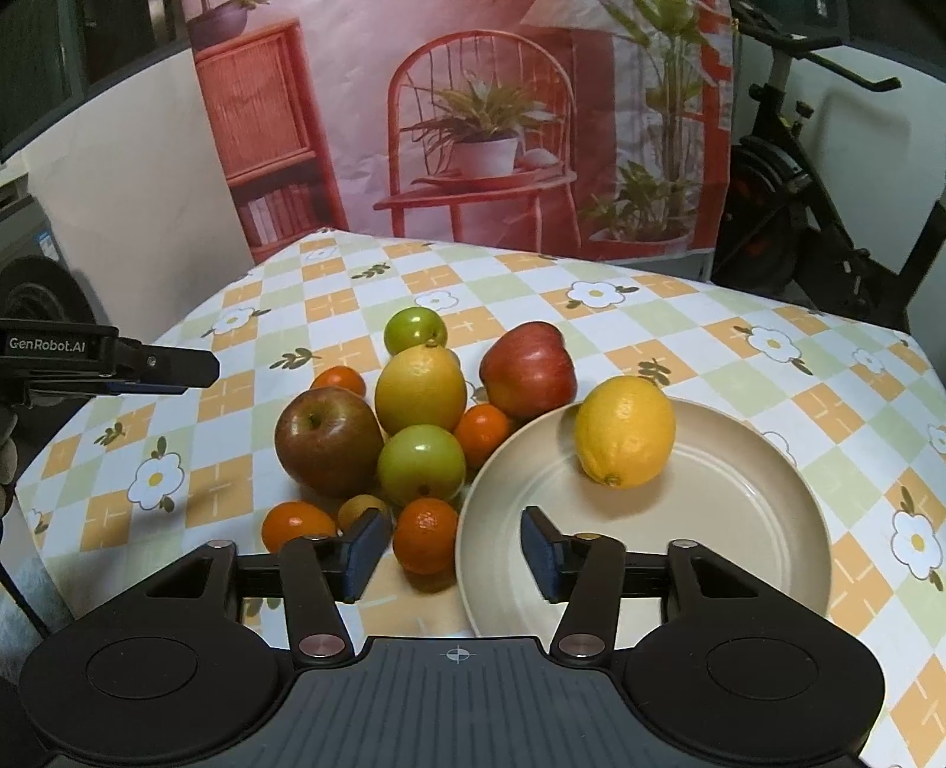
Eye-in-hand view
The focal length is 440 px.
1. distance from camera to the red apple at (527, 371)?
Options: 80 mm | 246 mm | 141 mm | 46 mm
246 mm
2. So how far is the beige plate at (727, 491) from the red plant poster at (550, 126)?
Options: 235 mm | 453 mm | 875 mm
875 mm
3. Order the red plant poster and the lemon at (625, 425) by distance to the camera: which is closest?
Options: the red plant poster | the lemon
the lemon
